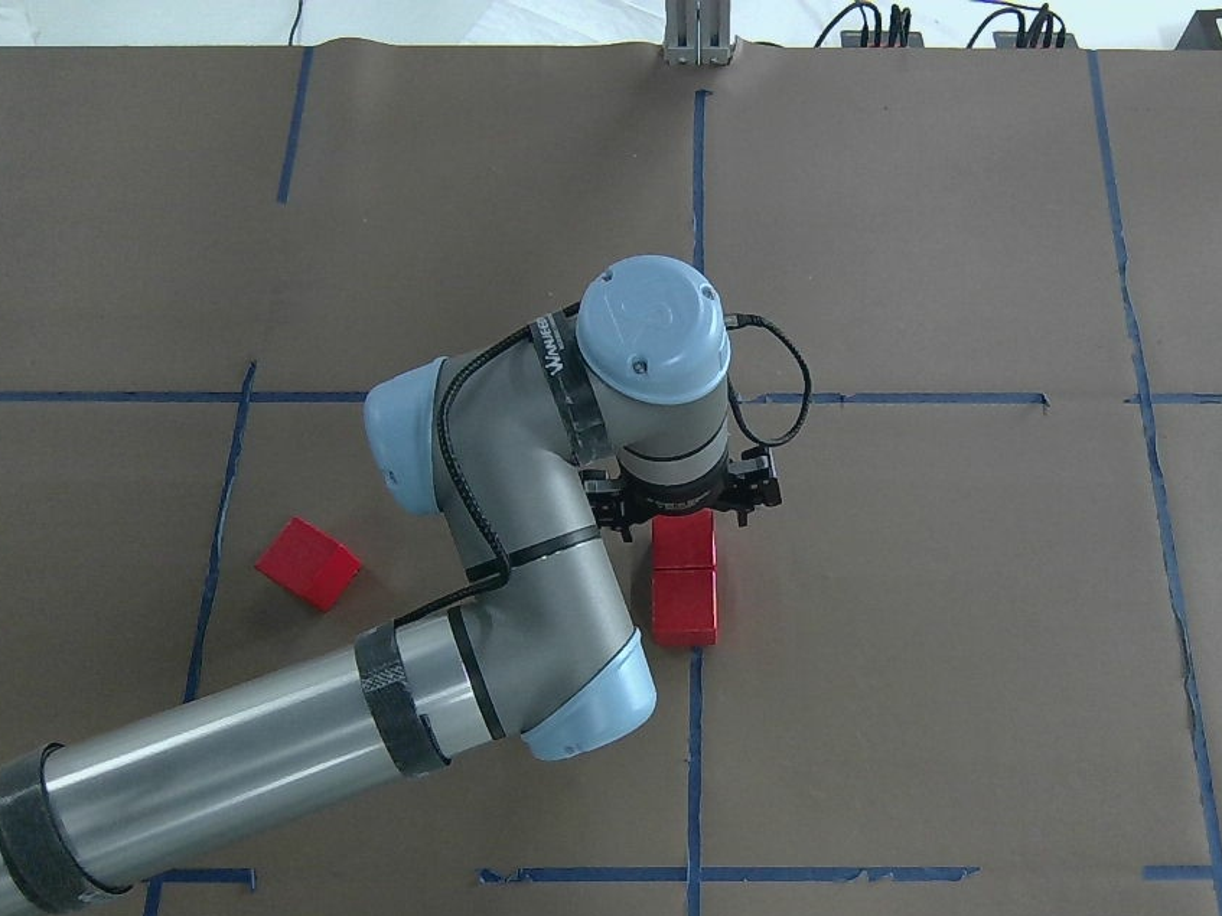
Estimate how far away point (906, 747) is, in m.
0.79
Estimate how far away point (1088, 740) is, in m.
0.79
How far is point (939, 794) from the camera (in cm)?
78.3
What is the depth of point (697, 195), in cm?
97.6
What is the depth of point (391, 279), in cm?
93.6
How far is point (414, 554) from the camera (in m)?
0.84
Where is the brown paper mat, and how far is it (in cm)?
(1192, 590), 83.5 cm
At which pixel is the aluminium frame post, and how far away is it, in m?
(694, 32), 0.992 m
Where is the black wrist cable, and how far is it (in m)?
(732, 320), 0.928 m
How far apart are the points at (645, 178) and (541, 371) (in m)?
0.53
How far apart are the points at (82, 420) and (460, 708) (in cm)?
60.4
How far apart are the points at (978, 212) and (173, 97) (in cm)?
81.2
